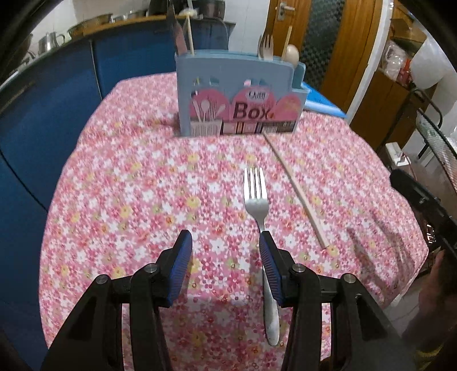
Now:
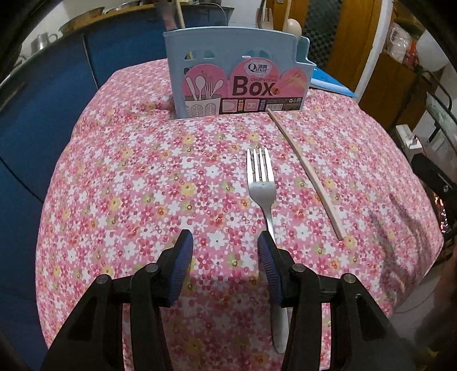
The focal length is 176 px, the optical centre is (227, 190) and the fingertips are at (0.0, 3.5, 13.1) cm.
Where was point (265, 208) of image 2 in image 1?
[259, 220]
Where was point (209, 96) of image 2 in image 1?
[212, 118]
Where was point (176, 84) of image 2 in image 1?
[183, 106]
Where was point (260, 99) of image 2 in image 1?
[258, 122]
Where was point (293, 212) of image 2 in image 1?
[283, 224]
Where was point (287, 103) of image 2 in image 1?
[281, 126]
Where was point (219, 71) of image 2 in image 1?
[223, 96]
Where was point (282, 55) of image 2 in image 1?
[279, 83]
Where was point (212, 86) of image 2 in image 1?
[215, 110]
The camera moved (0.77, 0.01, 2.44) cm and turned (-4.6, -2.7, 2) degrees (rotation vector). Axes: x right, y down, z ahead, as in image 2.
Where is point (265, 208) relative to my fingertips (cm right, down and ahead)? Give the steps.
Same point in image 1: (259, 220)
Lens distortion: small
Without the rotation = (259, 220) rotated by (4.6, 2.7, -2) degrees = (268, 205)
Disparity in x = 268 - 265 = 3 px, too small to triangulate
Depth: about 13.8 cm
Right of the camera = (x - centre x) * depth / focal length = (265 - 227) * 13.8 / 176 = 3.0 cm
Down from the camera = (y - centre y) * depth / focal length = (208 - 190) * 13.8 / 176 = 1.4 cm
From the fingertips = (right, down, depth) - fingertips = (3.0, 1.4, 13.8) - (0.0, 3.5, 13.1) = (3.0, -2.1, 0.7) cm
Between the fingers? maybe
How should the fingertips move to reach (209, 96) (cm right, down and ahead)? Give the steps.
Same point in image 1: (212, 118)
Lens distortion: too large to triangulate
Depth: about 18.4 cm
Right of the camera: about -2.1 cm
Down from the camera: about -11.0 cm
From the fingertips = (right, down, depth) - fingertips = (-2.1, -11.0, 18.4) - (0.0, 3.5, 13.1) = (-2.1, -14.5, 5.3) cm
Between the fingers? no
